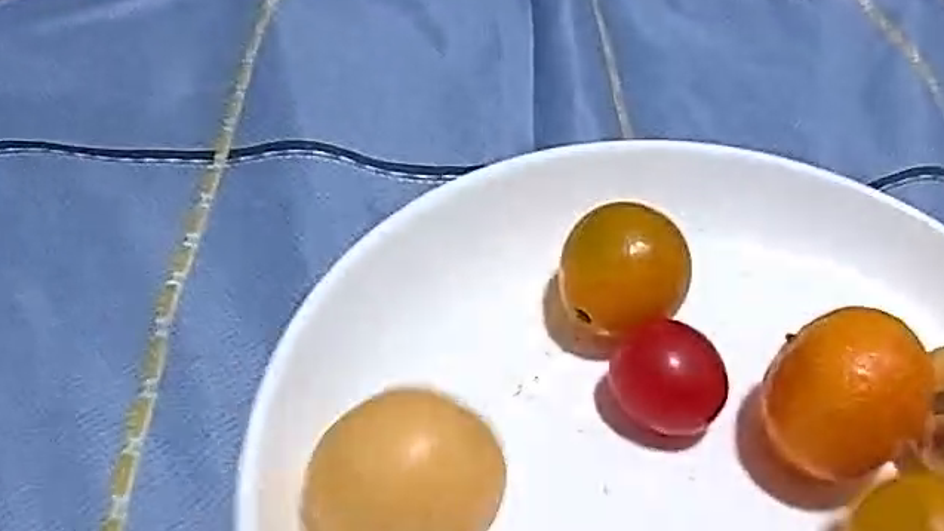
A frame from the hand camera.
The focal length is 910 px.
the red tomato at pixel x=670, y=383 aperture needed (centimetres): 3
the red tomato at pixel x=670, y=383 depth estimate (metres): 0.23
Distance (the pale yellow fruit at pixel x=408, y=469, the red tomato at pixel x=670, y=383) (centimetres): 8
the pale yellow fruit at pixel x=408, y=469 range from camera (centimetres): 18
